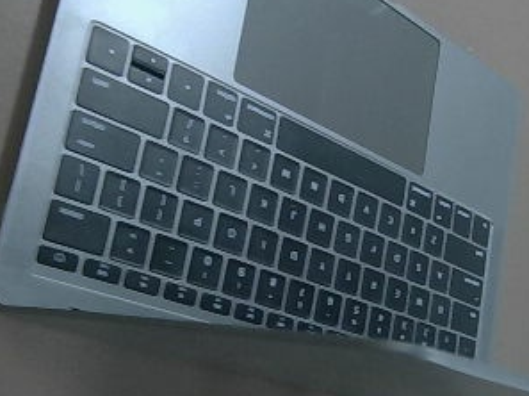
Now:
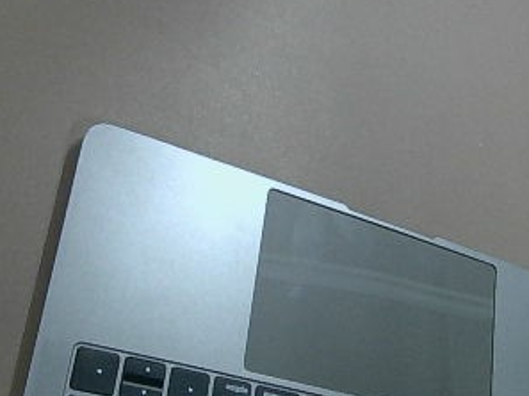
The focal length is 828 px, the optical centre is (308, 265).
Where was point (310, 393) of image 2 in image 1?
[285, 114]
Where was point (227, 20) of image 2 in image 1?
out of view
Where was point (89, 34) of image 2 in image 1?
out of view
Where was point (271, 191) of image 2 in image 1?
out of view
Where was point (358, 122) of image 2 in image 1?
out of view
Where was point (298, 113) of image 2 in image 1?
out of view
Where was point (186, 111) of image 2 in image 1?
out of view
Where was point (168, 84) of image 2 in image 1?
out of view
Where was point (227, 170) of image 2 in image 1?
out of view
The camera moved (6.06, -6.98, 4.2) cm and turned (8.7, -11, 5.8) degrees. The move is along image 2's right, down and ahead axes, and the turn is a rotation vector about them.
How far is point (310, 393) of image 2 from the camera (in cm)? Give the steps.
Same point in image 1: (285, 114)
Lens distortion: small
With the camera's turn undone = (285, 114) rotated by (-8.7, 11, -5.8) degrees = (435, 236)
Disparity in y = 236 - 393 = -157 px
Pixels from centre = 236 - 265 = -29 px
Depth = (focal length · move down - pixels from centre · move ahead) / disparity = (828 · (-6.98) - (-29) · 4.2) / (-157) = (-5779.44 - (-121.8)) / (-157) = -5657.64 / (-157) = 36.0 cm
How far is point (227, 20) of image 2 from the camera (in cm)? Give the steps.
Same point in image 1: out of view, so can't triangulate
Depth by eye ≈ 39.6 cm
